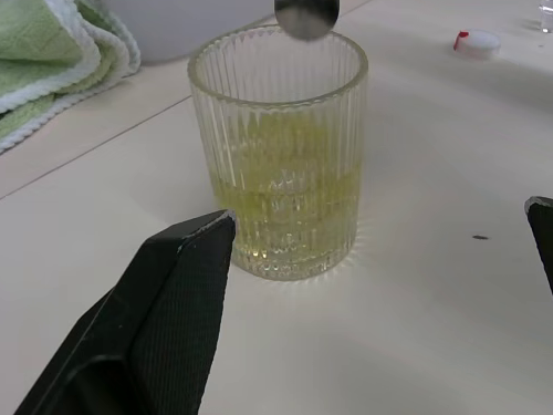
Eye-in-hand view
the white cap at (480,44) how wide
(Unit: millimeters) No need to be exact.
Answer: 37 mm
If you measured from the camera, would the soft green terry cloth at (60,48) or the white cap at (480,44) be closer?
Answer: The soft green terry cloth
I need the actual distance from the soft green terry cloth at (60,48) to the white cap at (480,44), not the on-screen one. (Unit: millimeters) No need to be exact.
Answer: 313 mm
